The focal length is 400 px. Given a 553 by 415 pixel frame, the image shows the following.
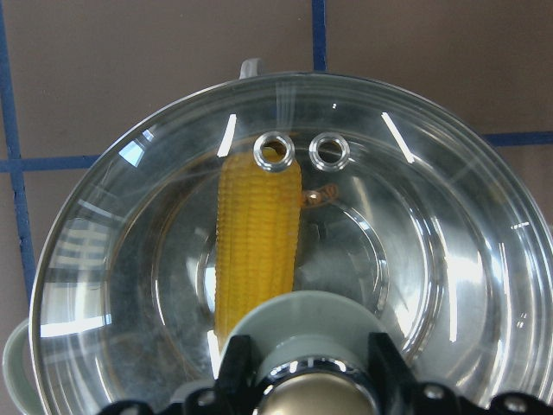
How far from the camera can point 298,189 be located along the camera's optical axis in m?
0.23

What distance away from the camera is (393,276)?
0.28 meters

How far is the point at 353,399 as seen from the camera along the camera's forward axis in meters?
0.12

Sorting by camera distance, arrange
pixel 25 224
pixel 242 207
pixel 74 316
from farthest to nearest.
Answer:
pixel 25 224 → pixel 242 207 → pixel 74 316

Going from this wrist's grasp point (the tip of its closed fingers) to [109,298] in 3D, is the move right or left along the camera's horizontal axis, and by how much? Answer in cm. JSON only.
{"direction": "left", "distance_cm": 9.8}

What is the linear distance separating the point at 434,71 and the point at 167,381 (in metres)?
0.28

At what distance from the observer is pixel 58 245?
0.580 feet

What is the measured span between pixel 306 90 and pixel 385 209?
0.359ft

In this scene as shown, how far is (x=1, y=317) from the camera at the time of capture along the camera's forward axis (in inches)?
12.92

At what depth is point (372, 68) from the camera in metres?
0.30

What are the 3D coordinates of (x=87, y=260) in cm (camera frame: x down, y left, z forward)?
(2.6, 9.1, 18.7)

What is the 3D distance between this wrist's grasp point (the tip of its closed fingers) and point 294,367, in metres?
0.04

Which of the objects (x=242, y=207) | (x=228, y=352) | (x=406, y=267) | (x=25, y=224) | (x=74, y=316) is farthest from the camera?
(x=25, y=224)

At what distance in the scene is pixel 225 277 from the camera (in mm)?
233

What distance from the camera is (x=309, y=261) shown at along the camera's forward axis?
11.21 inches

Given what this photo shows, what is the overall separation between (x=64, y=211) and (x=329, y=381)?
13.1 centimetres

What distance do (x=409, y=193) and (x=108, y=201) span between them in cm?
16.5

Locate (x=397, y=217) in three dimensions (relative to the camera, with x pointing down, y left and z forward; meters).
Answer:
(0.008, -0.075, 0.261)

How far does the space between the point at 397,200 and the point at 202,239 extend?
127 millimetres

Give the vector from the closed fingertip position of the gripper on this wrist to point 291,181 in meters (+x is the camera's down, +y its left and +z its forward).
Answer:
(-0.073, 0.005, 0.064)

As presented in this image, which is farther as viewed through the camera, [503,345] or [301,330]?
[503,345]

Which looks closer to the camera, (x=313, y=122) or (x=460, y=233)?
(x=313, y=122)

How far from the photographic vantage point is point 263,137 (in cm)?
19.9

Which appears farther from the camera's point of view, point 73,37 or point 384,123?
point 73,37

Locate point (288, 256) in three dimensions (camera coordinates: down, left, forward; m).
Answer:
(0.030, -0.004, 0.230)

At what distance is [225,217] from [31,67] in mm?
205

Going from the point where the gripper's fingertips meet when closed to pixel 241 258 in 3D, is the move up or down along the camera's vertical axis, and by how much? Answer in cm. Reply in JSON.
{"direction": "up", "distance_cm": 3.0}
